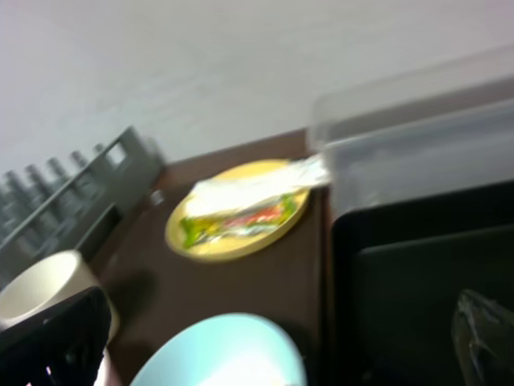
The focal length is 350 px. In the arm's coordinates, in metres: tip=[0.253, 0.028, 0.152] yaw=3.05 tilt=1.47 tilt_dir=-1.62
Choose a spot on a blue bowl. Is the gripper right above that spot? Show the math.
Blue bowl: pixel (226, 350)
Spot straight below the gripper: below the picture
Gap right in the picture: about -0.089 m
Gap up in the picture: about 0.097 m
Picture right, in the arm's axes = (cos(yaw), sin(yaw)) = (cos(3.05), sin(3.05)) = (-0.996, 0.091)
Picture up, in the arm's axes = (-sin(yaw), cos(yaw)) = (-0.091, -0.996)
Move = gap right * picture right + gap up * picture up = -0.089 * (-0.996, 0.091) + 0.097 * (-0.091, -0.996) = (0.080, -0.105) m
New position = tip + move = (0.253, 0.028) + (0.080, -0.105) = (0.333, -0.077) m
Distance to move = sqrt(0.080^2 + (-0.105)^2) = 0.132 m
Lined up (within 0.02 m)? 0.132 >= 0.02, so no
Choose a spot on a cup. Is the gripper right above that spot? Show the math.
Cup: pixel (39, 290)
Spot straight below the gripper: below the picture
Gap right in the picture: about -0.259 m
Gap up in the picture: about 0.158 m
Picture right, in the arm's axes = (cos(yaw), sin(yaw)) = (cos(3.05), sin(3.05)) = (-0.996, 0.091)
Picture up, in the arm's axes = (-sin(yaw), cos(yaw)) = (-0.091, -0.996)
Move = gap right * picture right + gap up * picture up = -0.259 * (-0.996, 0.091) + 0.158 * (-0.091, -0.996) = (0.244, -0.181) m
New position = tip + move = (0.253, 0.028) + (0.244, -0.181) = (0.497, -0.153) m
Distance to move = sqrt(0.244^2 + (-0.181)^2) = 0.304 m
Lined up (within 0.02 m)? 0.304 >= 0.02, so no
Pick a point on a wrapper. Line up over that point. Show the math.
Wrapper: pixel (243, 214)
Spot straight below the gripper: below the picture
Gap right in the picture: about -0.095 m
Gap up in the picture: about 0.284 m
Picture right, in the arm's axes = (cos(yaw), sin(yaw)) = (cos(3.05), sin(3.05)) = (-0.996, 0.091)
Picture up, in the arm's axes = (-sin(yaw), cos(yaw)) = (-0.091, -0.996)
Move = gap right * picture right + gap up * picture up = -0.095 * (-0.996, 0.091) + 0.284 * (-0.091, -0.996) = (0.069, -0.292) m
New position = tip + move = (0.253, 0.028) + (0.069, -0.292) = (0.322, -0.264) m
Distance to move = sqrt(0.069^2 + (-0.292)^2) = 0.300 m
Lined up to begin with (within 0.02 m)? 0.300 >= 0.02, so no
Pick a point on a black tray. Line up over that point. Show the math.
Black tray: pixel (451, 267)
Spot straight below the gripper: below the picture
Gap right in the picture: about 0.091 m
Gap up in the picture: about 0.145 m
Picture right, in the arm's axes = (cos(yaw), sin(yaw)) = (cos(3.05), sin(3.05)) = (-0.996, 0.091)
Picture up, in the arm's axes = (-sin(yaw), cos(yaw)) = (-0.091, -0.996)
Move = gap right * picture right + gap up * picture up = 0.091 * (-0.996, 0.091) + 0.145 * (-0.091, -0.996) = (-0.104, -0.136) m
New position = tip + move = (0.253, 0.028) + (-0.104, -0.136) = (0.149, -0.108) m
Distance to move = sqrt((-0.104)^2 + (-0.136)^2) = 0.171 m
Lined up to begin with (within 0.02 m)? 0.171 >= 0.02, so no
